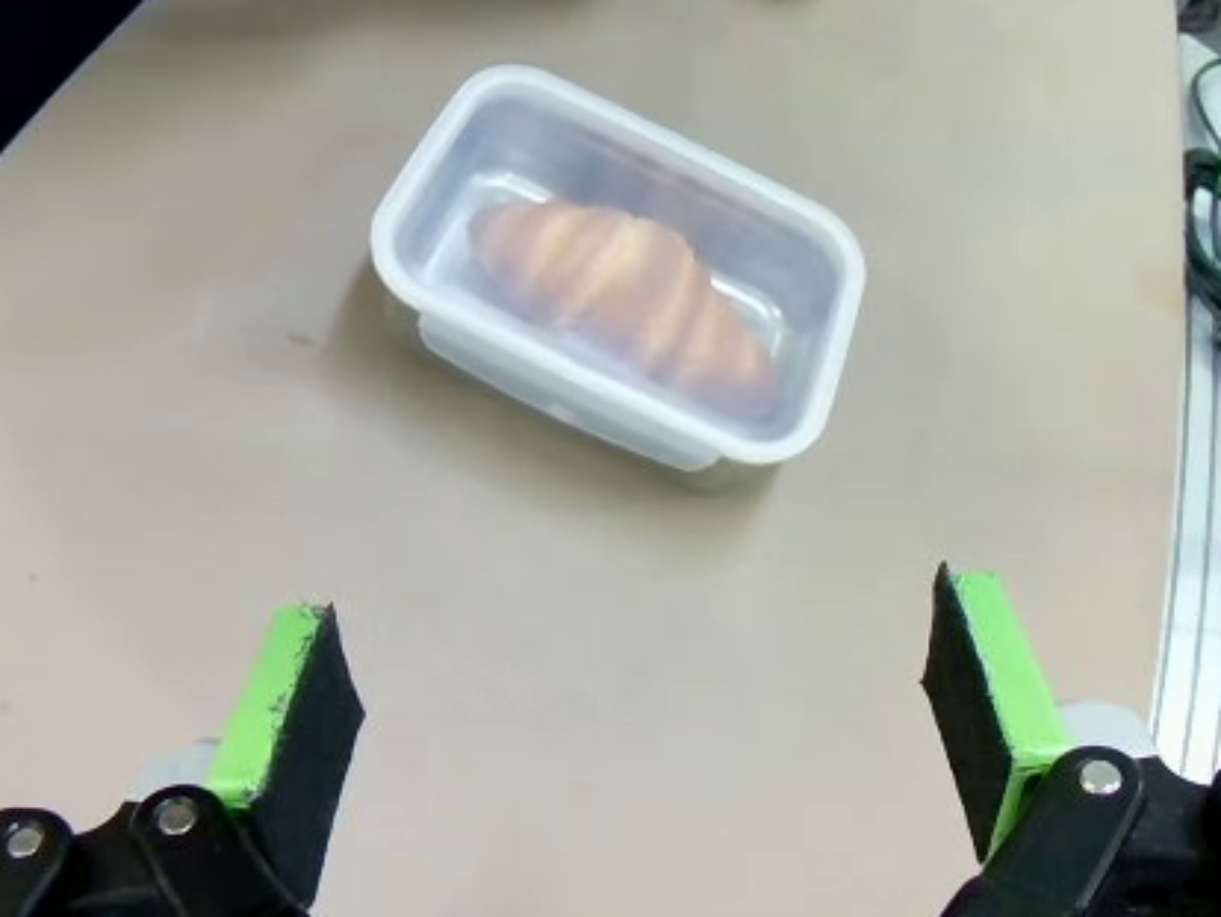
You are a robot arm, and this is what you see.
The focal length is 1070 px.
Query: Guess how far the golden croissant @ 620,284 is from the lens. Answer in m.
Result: About 0.442 m
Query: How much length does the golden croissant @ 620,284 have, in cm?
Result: About 14.6 cm
